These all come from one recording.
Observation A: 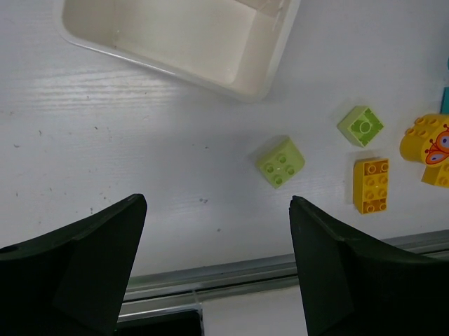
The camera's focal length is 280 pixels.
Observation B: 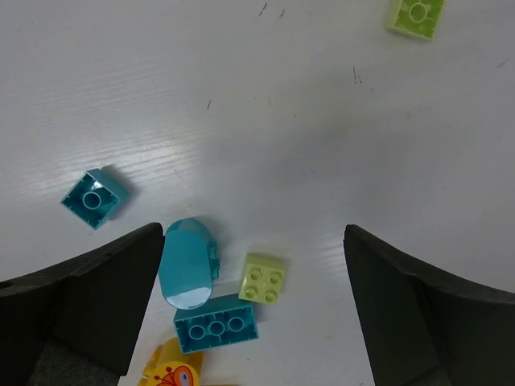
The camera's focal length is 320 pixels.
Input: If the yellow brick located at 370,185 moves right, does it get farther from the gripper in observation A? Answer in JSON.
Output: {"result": true}
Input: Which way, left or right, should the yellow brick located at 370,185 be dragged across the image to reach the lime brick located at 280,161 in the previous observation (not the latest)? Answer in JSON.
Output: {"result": "left"}
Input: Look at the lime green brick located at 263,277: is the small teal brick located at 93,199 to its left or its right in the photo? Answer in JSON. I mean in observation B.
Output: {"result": "left"}
